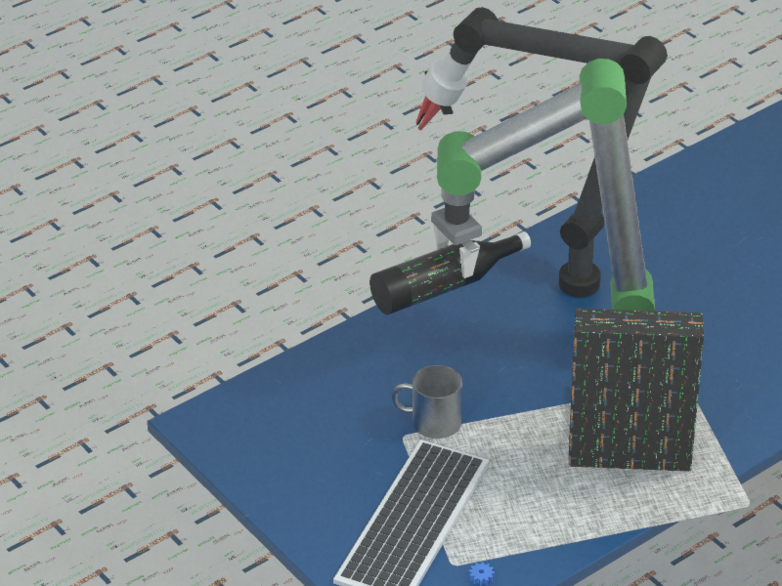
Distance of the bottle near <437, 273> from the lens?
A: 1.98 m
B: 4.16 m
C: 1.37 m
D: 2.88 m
B
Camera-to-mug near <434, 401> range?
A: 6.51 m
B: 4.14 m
B
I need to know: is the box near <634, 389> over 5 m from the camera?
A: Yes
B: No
B
